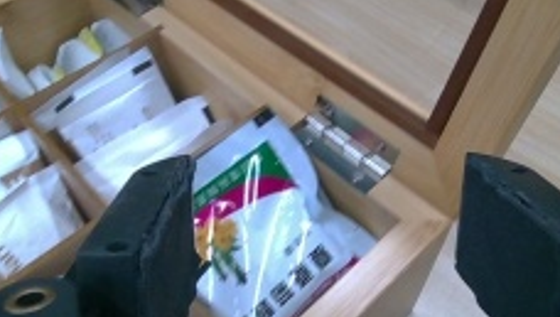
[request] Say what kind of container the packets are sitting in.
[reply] a wooden box with compartments
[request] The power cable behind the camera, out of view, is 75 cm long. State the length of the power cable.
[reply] 75 cm
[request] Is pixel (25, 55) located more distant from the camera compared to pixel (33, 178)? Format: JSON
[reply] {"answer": true}
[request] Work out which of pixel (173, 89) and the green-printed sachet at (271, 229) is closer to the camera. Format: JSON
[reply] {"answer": "green-printed sachet at (271, 229)"}
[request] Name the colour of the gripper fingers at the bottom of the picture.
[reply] black
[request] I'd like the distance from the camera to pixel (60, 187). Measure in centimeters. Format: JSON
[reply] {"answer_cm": 21.0}
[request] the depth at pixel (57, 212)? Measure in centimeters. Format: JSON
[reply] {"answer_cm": 20.8}
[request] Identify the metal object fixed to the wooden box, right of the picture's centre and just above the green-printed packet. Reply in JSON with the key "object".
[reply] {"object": "hinge"}
